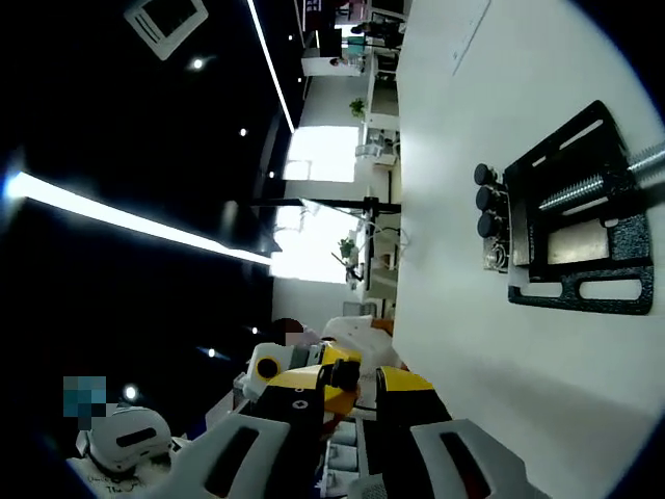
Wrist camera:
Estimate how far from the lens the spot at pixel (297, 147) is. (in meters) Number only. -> 4.24
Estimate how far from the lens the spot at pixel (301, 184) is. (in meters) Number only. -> 4.29
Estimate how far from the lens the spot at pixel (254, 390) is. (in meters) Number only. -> 0.19
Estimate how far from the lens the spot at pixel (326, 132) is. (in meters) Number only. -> 4.20
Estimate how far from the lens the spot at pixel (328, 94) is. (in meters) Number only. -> 4.08
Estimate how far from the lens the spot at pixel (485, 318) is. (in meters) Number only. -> 0.21
